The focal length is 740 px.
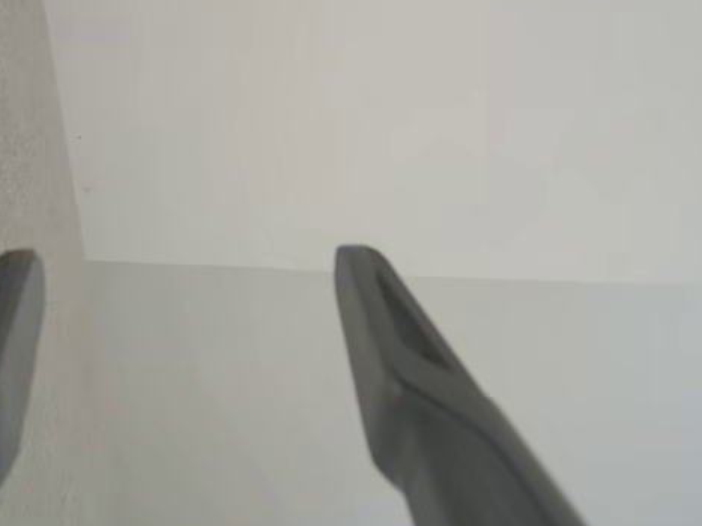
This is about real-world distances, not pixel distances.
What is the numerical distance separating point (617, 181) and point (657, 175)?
3.5 cm

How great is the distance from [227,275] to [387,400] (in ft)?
2.789

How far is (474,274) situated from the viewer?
82.8cm

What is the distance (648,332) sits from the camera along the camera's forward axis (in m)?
0.972

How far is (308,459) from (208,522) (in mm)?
280

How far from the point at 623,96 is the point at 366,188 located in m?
0.239

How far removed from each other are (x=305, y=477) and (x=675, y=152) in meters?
0.754

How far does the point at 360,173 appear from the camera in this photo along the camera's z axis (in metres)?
0.733

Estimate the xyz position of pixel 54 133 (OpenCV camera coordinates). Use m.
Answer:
(-0.157, -0.068, 0.372)

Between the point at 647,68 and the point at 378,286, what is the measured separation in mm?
635

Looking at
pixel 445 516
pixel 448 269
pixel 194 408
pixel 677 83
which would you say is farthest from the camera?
pixel 194 408

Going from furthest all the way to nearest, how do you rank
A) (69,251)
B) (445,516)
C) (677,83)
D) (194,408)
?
(194,408), (677,83), (69,251), (445,516)

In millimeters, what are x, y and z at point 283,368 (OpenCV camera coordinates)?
(-95, 144, 1045)

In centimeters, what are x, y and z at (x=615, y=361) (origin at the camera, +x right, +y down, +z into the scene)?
(31.5, 11.5, 100.5)

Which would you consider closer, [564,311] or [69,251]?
[69,251]

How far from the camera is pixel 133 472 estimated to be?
4.009 feet

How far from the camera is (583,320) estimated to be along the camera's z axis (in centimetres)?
95.8

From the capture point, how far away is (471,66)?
25.71 inches

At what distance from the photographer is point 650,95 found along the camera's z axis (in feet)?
2.225

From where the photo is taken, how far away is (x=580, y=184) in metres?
0.747

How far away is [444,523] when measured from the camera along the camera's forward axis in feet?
0.246

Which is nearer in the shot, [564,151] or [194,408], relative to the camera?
[564,151]

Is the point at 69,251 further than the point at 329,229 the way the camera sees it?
No
